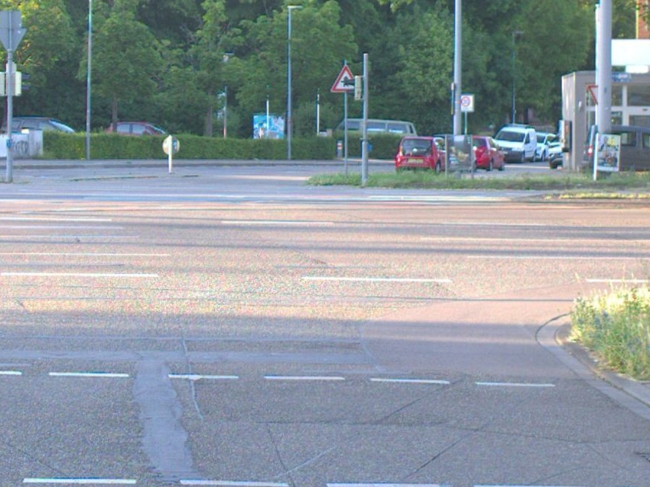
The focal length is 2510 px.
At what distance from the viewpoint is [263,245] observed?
29780 millimetres

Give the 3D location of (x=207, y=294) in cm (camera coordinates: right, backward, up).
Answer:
(-108, -2309, -47)

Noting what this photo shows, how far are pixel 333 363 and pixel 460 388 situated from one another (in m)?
1.28

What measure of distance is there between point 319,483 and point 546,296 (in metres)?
12.6

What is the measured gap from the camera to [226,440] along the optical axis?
13126mm

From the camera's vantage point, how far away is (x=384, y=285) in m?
24.9

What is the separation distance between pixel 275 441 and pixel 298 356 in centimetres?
451

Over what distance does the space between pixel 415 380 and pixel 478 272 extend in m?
10.3

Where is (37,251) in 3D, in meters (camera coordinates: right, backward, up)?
(-3.23, -28.15, -0.09)

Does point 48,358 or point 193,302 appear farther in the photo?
point 193,302

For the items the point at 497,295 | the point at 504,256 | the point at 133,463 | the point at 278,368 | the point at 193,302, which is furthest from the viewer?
the point at 504,256

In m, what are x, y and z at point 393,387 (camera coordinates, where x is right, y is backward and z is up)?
(0.43, -15.96, -0.90)

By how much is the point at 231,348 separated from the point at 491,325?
11.4 feet

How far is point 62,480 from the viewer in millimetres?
11566

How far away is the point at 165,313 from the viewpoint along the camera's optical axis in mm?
21017

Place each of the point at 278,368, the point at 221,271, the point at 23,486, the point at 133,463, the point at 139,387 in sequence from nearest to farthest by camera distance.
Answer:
the point at 23,486, the point at 133,463, the point at 139,387, the point at 278,368, the point at 221,271

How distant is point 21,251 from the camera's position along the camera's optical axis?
92.3 ft

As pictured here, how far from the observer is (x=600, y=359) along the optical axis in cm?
1807

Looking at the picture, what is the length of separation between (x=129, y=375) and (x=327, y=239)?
15098mm

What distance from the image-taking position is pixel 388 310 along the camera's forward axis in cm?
2198

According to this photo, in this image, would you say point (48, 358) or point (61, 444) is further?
point (48, 358)

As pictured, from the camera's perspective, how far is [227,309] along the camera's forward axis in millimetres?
21432

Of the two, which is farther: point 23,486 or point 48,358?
point 48,358
